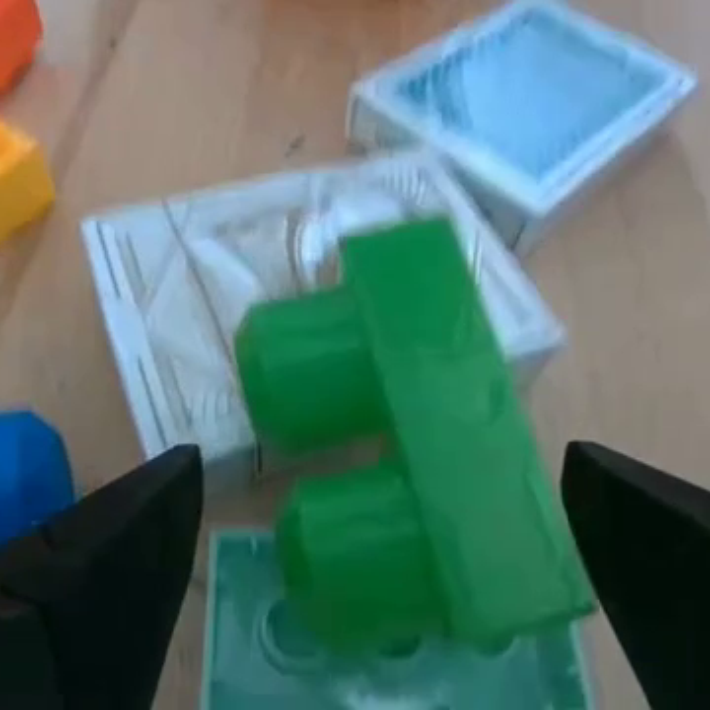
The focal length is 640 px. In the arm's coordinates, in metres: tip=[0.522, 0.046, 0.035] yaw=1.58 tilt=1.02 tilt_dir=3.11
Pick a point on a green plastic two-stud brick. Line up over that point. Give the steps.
Green plastic two-stud brick: at (397, 444)
Where the gripper would land: (382, 465)
Error right in the image ~ -0.001 m
Error up in the image ~ -0.006 m (as if seen from straight overhead; perspective puts the point's pixel above the landing spot)
Image right, in the arm's axes = (cos(yaw), sin(yaw)) = (cos(1.58), sin(1.58)) = (-0.009, 1.000)
Image up, in the arm's axes = (-sin(yaw), cos(yaw)) = (-1.000, -0.009)
Move = error right * image right + error up * image up = -0.001 * (-0.009, 1.000) + (-0.006) * (-1.000, -0.009) = (0.006, -0.001) m
Target = tip + move = (0.522, 0.046) + (0.006, -0.001) = (0.528, 0.045) m
Length of the move = sqrt(0.006**2 + (-0.001)**2) = 0.006 m
Lined up to begin with (within 0.02 m)? 0.006 < 0.02, so yes
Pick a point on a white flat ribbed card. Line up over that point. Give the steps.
White flat ribbed card: at (186, 267)
Where the gripper would land: (382, 465)
Error right in the image ~ -0.040 m
Error up in the image ~ 0.046 m
Image right, in the arm's axes = (cos(yaw), sin(yaw)) = (cos(1.58), sin(1.58)) = (-0.009, 1.000)
Image up, in the arm's axes = (-sin(yaw), cos(yaw)) = (-1.000, -0.009)
Move = error right * image right + error up * image up = -0.040 * (-0.009, 1.000) + 0.046 * (-1.000, -0.009) = (-0.046, -0.040) m
Target = tip + move = (0.522, 0.046) + (-0.046, -0.040) = (0.476, 0.006) m
Length of the move = sqrt((-0.046)**2 + (-0.040)**2) = 0.061 m
Lined up to begin with (within 0.02 m)? 0.061 >= 0.02, so no
